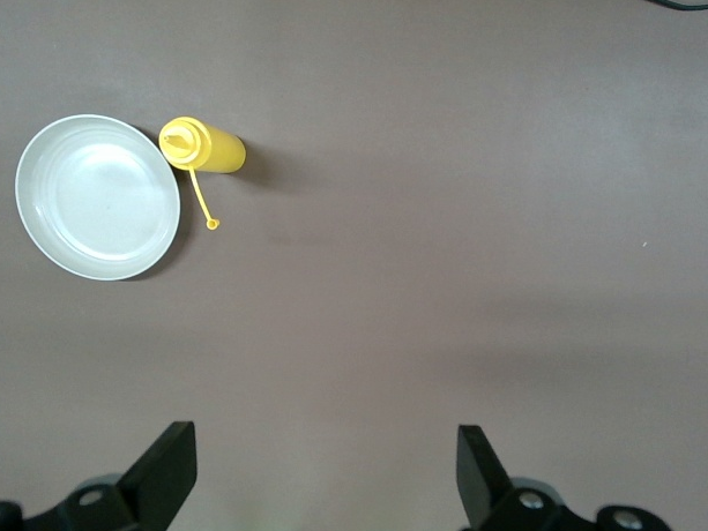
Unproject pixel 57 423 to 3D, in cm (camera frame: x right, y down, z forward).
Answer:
(-41.8, 22.2, 62.6)

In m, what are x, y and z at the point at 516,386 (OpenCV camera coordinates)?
(0.221, 0.164, 0.601)

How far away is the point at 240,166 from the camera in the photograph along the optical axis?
554 mm

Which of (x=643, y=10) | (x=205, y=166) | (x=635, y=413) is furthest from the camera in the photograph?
(x=635, y=413)

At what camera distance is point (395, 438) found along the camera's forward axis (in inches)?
24.37

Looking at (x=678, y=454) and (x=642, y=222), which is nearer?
(x=642, y=222)

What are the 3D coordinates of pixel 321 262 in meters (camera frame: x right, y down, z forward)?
(-0.041, -0.004, 0.574)

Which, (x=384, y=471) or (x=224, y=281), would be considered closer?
(x=224, y=281)

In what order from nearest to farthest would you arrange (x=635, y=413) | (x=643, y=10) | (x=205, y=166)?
(x=205, y=166) → (x=643, y=10) → (x=635, y=413)

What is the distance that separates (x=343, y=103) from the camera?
538mm

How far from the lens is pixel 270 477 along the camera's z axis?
635 mm

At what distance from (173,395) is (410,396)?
12.83 inches

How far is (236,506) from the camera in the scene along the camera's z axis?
0.645 m

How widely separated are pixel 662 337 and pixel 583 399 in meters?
0.132

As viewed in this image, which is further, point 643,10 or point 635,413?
point 635,413

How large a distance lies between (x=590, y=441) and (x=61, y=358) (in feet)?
2.430

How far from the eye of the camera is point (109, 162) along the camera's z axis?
0.552 metres

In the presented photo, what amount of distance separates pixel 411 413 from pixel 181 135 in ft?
1.472

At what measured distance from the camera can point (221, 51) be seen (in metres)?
0.531

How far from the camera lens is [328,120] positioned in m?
0.542

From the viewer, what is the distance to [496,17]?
517 mm

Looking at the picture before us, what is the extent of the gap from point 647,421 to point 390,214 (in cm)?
46.0

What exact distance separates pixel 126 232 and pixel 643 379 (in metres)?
0.711
